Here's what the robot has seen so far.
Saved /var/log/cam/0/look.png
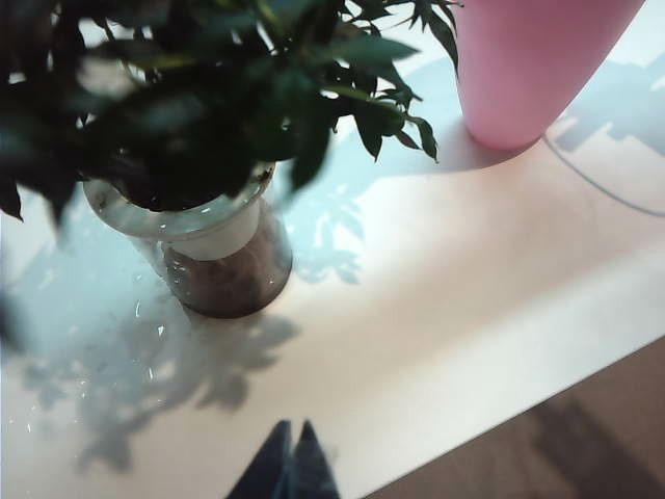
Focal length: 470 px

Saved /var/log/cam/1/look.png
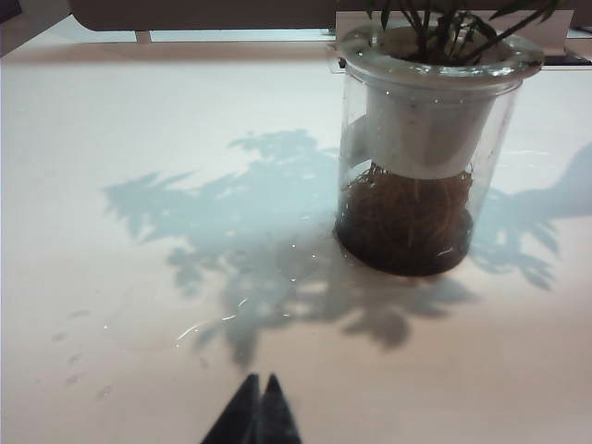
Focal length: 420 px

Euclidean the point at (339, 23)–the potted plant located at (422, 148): 52 centimetres.
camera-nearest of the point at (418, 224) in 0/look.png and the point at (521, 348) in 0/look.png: The point at (521, 348) in 0/look.png.
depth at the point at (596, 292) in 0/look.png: 37 centimetres.
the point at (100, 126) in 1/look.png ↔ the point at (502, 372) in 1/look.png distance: 45 centimetres.
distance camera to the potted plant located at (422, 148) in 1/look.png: 23 centimetres.
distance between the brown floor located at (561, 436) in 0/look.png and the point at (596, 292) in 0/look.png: 12 centimetres.
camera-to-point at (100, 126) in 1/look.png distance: 47 centimetres.
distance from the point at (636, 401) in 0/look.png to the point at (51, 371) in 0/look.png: 43 centimetres.
